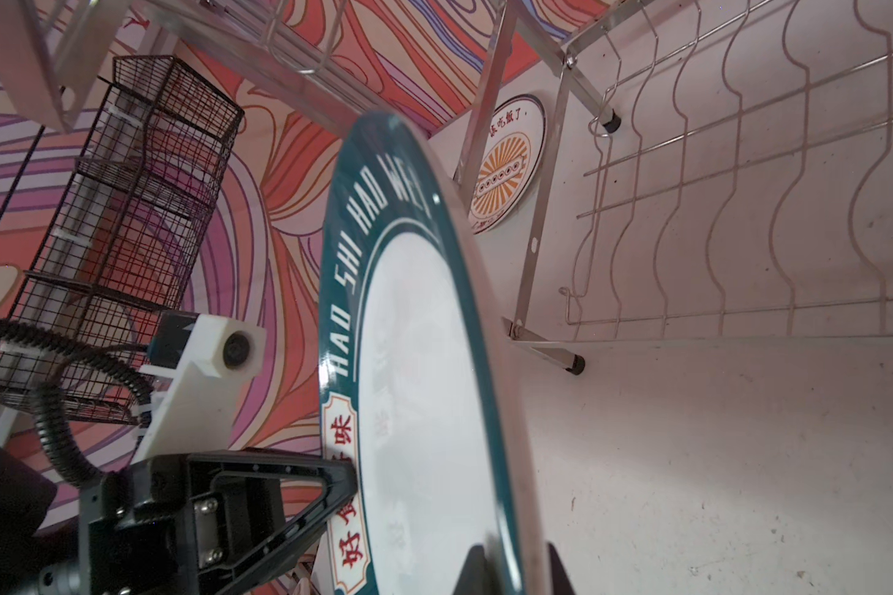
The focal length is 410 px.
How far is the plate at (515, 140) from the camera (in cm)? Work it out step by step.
Actual span ≈ 16.3 cm
Opposite edges: (495, 224), (526, 94)
Span in the image = sqrt((526 - 495)^2 + (224 - 94)^2) = 134 px
Distance = focal length * actual span / span in the image = 410 * 16.3 / 134 = 49.9 cm
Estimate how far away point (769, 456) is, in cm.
23.6
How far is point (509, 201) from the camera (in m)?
0.495
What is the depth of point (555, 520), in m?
0.328
